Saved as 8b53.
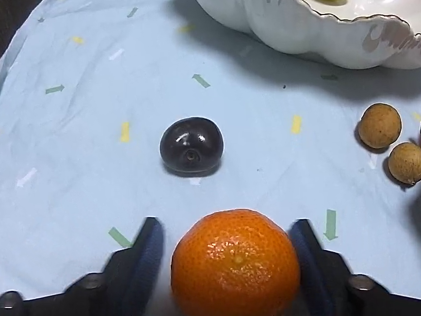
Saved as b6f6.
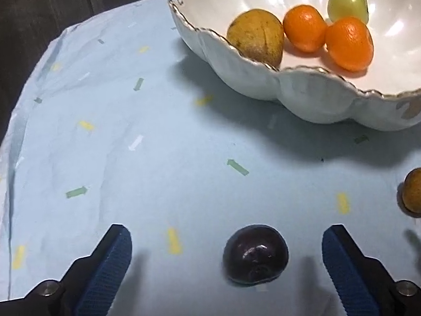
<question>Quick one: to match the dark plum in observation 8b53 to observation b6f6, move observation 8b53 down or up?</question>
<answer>Down</answer>
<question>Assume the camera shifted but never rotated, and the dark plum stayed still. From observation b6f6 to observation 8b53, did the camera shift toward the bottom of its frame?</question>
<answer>Yes</answer>
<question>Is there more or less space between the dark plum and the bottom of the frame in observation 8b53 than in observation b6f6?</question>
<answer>More</answer>
